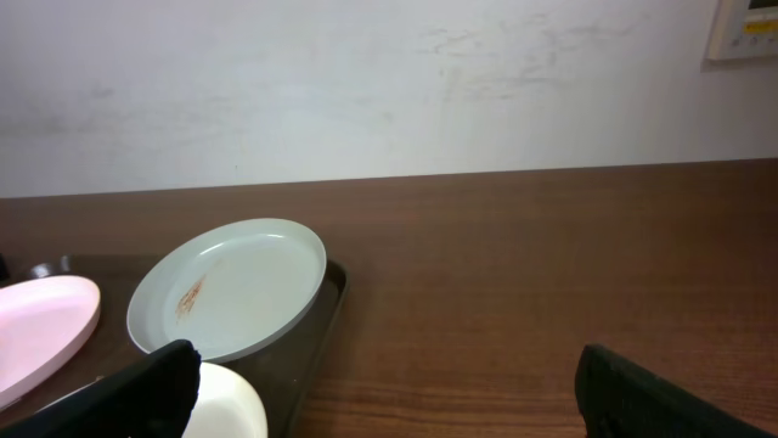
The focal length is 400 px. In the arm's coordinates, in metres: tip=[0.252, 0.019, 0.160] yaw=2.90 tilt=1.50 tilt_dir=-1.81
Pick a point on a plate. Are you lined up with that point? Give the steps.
Plate: at (225, 293)
Spot straight below the gripper: below the picture
Gap right in the picture ≈ -0.183 m
Gap up in the picture ≈ 0.246 m
Picture right, in the arm's axes = (cos(yaw), sin(yaw)) = (cos(2.90), sin(2.90)) = (-0.971, 0.239)
Picture up, in the arm's axes = (-sin(yaw), cos(yaw)) = (-0.239, -0.971)
Move = gap right × picture right + gap up × picture up = -0.183 × (-0.971, 0.239) + 0.246 × (-0.239, -0.971) = (0.119, -0.283) m
New position = tip + move = (0.252, 0.019) + (0.119, -0.283) = (0.371, -0.264) m
Length of the move = √(0.119² + (-0.283)²) = 0.307 m
Lined up (within 0.02 m)? 0.307 ≥ 0.02, so no
